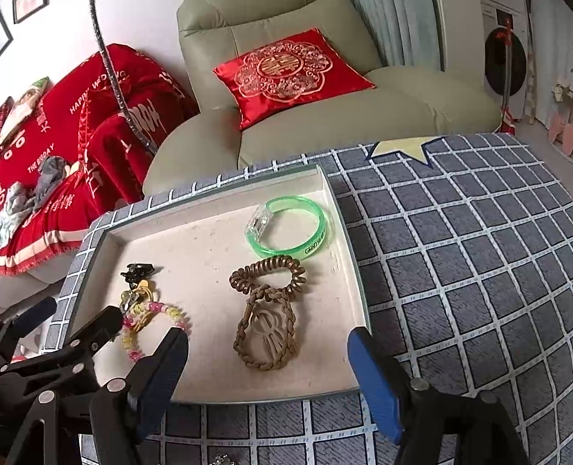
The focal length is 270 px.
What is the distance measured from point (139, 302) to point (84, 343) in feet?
0.41

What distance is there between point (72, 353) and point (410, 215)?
28.6cm

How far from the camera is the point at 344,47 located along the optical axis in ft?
2.75

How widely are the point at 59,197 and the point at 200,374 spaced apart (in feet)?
3.79

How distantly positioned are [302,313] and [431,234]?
0.449 ft

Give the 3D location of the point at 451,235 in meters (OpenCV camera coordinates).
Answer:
(0.152, -0.002, 0.210)

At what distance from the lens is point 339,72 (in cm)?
68.1

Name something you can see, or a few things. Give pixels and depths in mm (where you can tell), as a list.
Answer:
- black clip (138, 271): 248 mm
- grey-blue checked cloth (467, 271): 183 mm
- cream tray (205, 245): 266 mm
- green bangle (291, 232)

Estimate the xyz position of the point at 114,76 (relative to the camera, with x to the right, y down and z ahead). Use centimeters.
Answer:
(-45.5, -45.4, 52.2)

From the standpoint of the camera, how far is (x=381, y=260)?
0.691 feet

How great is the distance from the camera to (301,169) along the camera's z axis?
0.27 meters

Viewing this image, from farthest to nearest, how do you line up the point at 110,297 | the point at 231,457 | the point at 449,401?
the point at 110,297 > the point at 231,457 > the point at 449,401

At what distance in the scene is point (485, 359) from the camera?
0.13 m

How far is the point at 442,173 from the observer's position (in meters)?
0.27

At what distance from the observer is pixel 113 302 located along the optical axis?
0.25 m

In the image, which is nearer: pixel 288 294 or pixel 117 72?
pixel 288 294

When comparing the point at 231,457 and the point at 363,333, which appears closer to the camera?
the point at 363,333

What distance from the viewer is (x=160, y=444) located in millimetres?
140
